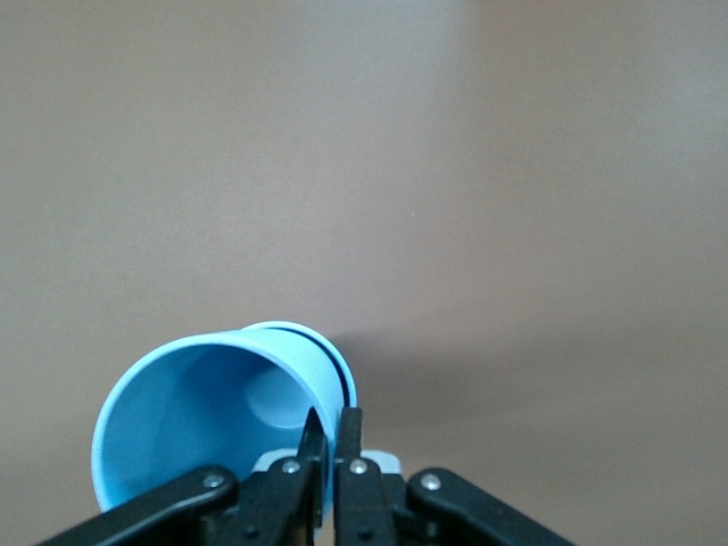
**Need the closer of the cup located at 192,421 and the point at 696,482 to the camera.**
The cup located at 192,421.

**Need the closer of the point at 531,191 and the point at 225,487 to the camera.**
The point at 225,487.

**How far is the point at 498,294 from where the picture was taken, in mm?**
311 millimetres.

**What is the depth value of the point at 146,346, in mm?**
315 millimetres.

